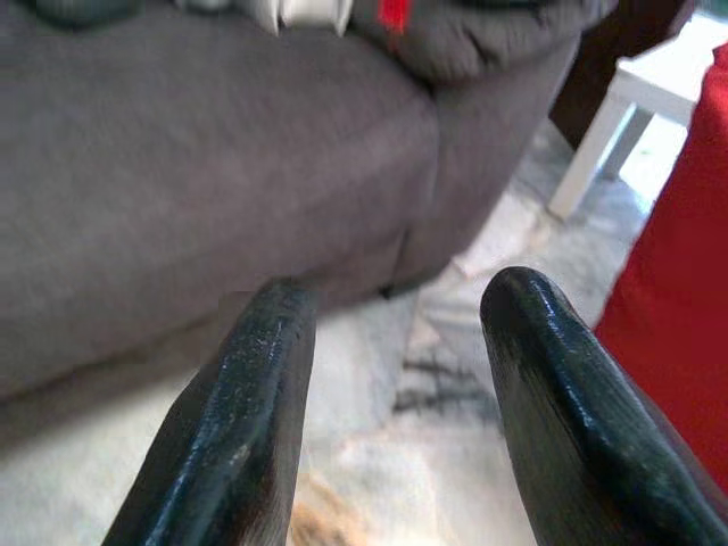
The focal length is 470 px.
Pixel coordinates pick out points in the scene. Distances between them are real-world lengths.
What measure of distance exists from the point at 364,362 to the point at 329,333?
79 millimetres

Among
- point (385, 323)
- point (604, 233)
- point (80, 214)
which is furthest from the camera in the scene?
point (604, 233)

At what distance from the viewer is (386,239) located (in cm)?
62.7

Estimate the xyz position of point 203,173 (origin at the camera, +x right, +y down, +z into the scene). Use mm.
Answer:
(-145, -88, 401)

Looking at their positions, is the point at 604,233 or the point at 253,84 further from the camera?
the point at 604,233

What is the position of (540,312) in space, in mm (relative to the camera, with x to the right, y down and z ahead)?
(30, 7, 78)

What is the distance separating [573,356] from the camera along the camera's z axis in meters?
0.066

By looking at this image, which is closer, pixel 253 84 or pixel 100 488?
pixel 253 84

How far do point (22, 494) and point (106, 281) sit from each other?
1.264 feet

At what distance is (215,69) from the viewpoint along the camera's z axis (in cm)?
43.8

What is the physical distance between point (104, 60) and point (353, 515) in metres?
0.599

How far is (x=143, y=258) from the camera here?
400mm

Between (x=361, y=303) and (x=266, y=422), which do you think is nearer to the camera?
(x=266, y=422)

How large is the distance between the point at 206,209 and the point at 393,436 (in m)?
0.451

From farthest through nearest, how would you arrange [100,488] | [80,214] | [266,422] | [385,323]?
1. [385,323]
2. [100,488]
3. [80,214]
4. [266,422]

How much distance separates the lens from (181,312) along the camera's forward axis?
1.563ft

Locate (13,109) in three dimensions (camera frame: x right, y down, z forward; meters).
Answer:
(-0.283, -0.131, 0.362)

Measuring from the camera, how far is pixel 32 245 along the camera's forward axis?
352mm

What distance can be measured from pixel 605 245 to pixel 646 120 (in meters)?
0.346

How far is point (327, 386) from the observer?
2.388 ft

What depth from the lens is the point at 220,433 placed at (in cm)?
5.7

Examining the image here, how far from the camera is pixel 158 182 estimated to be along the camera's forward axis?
386 millimetres

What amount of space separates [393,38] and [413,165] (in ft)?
0.455
